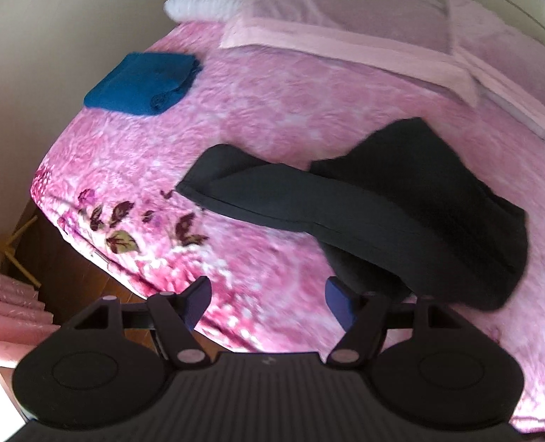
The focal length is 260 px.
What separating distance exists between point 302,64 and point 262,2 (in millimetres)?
220

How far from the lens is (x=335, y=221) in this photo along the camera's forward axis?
14.29 inches

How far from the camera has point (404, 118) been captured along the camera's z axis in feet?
1.612

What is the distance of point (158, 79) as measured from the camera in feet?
1.675

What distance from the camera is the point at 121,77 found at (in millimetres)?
525

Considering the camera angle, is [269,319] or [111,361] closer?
[111,361]

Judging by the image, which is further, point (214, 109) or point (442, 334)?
point (214, 109)

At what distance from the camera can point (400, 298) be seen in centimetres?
35.3

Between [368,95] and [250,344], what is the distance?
59.2 cm

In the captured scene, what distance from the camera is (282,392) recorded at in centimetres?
4.9

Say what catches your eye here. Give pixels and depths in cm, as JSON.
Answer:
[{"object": "folded teal cloth", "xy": [140, 83], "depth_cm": 50.5}, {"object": "crumpled black garment", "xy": [397, 211], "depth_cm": 33.8}]

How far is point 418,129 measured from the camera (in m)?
0.465

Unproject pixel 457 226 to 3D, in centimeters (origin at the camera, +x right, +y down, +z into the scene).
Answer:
(34.1, 1.1, 40.0)

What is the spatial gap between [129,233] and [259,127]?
0.329 metres

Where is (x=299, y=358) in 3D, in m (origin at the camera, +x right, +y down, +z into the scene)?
(0.007, 0.035, 0.061)

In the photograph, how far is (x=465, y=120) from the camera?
1.740ft

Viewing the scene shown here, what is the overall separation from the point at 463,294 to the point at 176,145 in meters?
0.606
